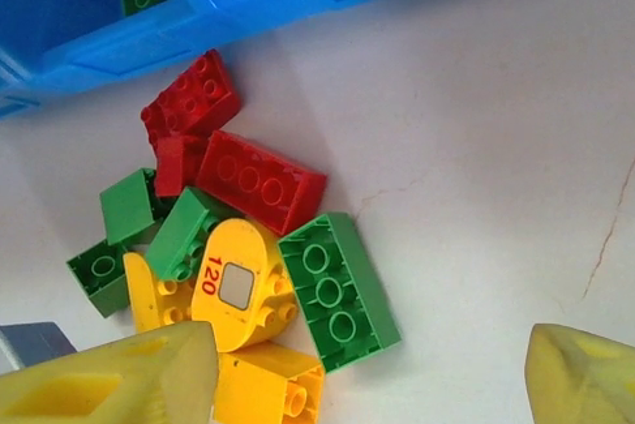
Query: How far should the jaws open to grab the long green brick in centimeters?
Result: 3.8
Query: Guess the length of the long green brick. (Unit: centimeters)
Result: 6.3
